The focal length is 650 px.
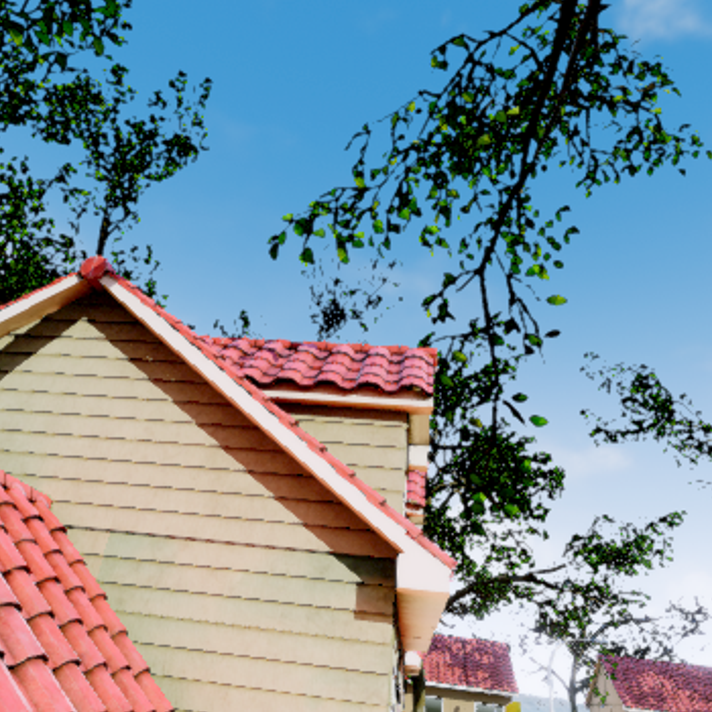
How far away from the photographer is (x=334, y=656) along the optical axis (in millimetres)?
6196

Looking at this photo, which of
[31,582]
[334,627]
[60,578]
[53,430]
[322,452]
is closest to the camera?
[31,582]

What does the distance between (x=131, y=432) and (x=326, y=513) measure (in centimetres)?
243

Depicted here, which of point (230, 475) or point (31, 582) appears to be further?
point (230, 475)

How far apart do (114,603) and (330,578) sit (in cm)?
217

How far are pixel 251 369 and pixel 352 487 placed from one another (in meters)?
2.18

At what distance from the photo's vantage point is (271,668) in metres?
6.18

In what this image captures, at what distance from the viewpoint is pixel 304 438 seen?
687 cm

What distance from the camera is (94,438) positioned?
24.1ft

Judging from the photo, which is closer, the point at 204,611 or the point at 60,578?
the point at 60,578

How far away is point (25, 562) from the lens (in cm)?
504

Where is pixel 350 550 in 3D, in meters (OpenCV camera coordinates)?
(-0.07, 1.92, 6.60)

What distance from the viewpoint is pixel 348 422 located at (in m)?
7.71

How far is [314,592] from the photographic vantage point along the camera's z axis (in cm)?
646

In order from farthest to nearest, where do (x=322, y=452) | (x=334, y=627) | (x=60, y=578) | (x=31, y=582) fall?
(x=322, y=452), (x=334, y=627), (x=60, y=578), (x=31, y=582)

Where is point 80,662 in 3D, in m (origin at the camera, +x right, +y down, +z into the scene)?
(-2.02, 2.22, 4.76)

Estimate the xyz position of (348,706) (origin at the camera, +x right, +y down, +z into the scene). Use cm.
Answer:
(-9, 313, 602)

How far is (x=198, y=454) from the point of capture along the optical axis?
23.5 feet

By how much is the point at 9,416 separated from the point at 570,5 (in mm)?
10097

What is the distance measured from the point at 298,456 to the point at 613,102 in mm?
12190

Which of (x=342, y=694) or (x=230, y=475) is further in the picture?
(x=230, y=475)

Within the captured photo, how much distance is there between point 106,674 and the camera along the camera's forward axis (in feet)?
16.7

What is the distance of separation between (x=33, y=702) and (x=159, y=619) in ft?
8.36
